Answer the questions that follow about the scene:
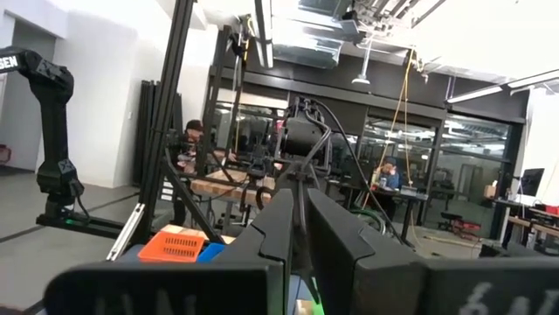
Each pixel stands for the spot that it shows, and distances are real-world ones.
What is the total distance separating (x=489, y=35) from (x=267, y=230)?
417.9cm

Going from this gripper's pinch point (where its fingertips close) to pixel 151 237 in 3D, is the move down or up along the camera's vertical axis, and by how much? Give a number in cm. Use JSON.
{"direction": "down", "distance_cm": 18.6}

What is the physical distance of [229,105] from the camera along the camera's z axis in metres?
3.450

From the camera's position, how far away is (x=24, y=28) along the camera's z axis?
11.357ft

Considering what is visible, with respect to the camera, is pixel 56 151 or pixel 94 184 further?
pixel 94 184

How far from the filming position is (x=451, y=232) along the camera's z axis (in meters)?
3.976

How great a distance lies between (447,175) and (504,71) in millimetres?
1473

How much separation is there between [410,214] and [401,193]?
14.36 inches

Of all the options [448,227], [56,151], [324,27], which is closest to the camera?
[56,151]

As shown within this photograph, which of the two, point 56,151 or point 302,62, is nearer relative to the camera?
point 56,151

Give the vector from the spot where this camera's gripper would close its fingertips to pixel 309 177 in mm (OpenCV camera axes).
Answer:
(26, 0, 223)

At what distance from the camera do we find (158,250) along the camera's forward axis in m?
0.678

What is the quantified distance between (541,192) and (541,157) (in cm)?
79.8

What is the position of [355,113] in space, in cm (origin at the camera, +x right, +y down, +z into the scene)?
(109.1, -64.7, 409.4)

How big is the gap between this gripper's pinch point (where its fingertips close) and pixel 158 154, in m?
0.741

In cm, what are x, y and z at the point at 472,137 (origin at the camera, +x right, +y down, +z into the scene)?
(265.3, -30.7, 400.0)

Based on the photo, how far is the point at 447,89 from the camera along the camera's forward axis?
401.4 cm

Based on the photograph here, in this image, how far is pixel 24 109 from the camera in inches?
143.48

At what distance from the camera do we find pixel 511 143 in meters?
3.959

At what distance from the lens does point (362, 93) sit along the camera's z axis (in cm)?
410.1

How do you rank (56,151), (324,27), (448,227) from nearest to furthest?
(56,151), (324,27), (448,227)

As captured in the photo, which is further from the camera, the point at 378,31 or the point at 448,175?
the point at 448,175

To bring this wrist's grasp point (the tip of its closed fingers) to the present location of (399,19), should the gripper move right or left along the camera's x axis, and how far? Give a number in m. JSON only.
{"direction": "right", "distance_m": 1.363}

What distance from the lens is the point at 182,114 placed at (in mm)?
3654

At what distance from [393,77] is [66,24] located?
4.297 metres

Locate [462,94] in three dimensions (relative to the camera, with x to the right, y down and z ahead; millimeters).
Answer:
(2510, -883, 3979)

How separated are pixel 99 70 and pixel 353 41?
317.9cm
